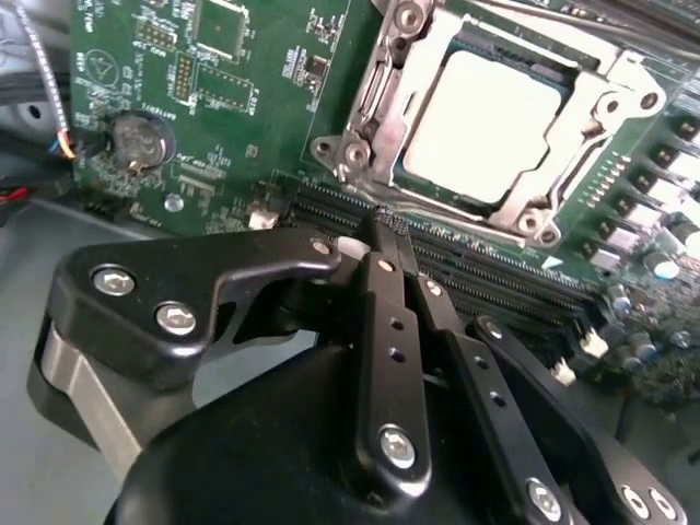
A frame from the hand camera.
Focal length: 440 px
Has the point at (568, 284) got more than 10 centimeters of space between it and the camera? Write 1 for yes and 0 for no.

1

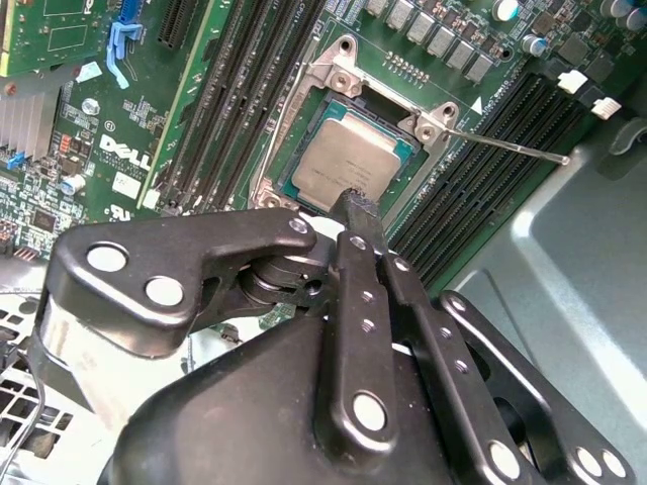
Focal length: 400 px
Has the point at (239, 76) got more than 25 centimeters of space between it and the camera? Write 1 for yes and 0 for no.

0

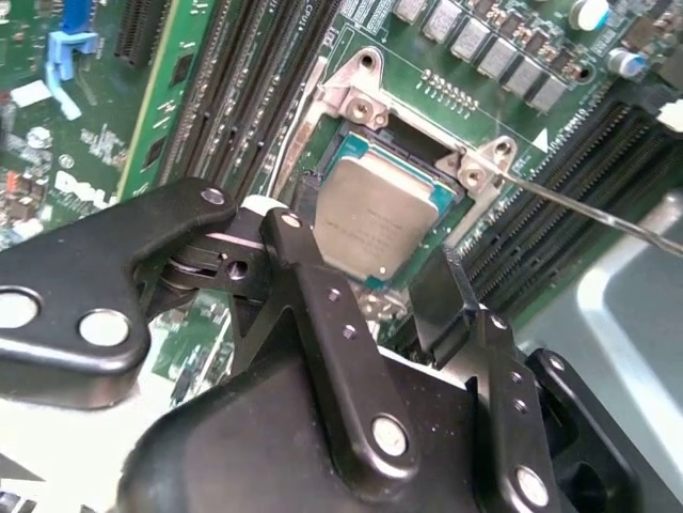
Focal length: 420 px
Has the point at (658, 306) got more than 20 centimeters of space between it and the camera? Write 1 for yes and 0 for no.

0

